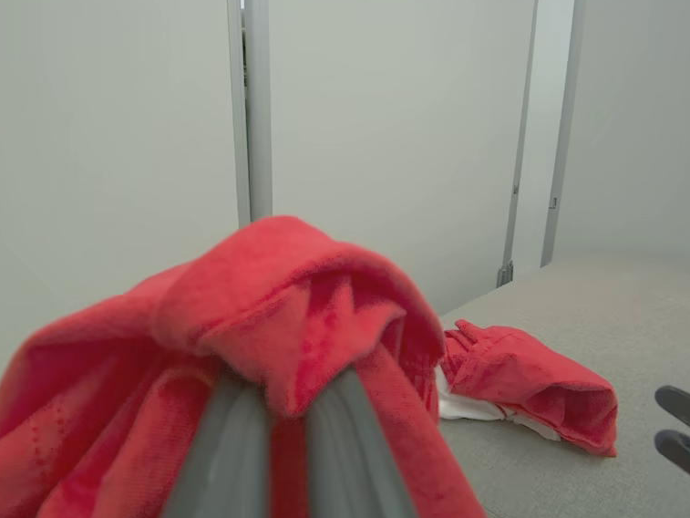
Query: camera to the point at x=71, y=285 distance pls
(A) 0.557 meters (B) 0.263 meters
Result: (A) 0.557 meters
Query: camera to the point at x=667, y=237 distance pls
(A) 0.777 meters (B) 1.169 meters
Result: (B) 1.169 meters
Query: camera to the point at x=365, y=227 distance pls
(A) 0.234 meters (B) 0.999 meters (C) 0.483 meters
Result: (B) 0.999 meters
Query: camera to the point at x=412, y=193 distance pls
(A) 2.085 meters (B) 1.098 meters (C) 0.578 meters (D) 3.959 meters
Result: (B) 1.098 meters
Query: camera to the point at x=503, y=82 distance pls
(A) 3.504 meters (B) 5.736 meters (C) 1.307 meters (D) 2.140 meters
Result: (C) 1.307 meters
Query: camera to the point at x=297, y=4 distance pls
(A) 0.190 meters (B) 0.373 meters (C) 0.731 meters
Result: (C) 0.731 meters
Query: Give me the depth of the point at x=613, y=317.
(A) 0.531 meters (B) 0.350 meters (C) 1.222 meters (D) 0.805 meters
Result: (D) 0.805 meters
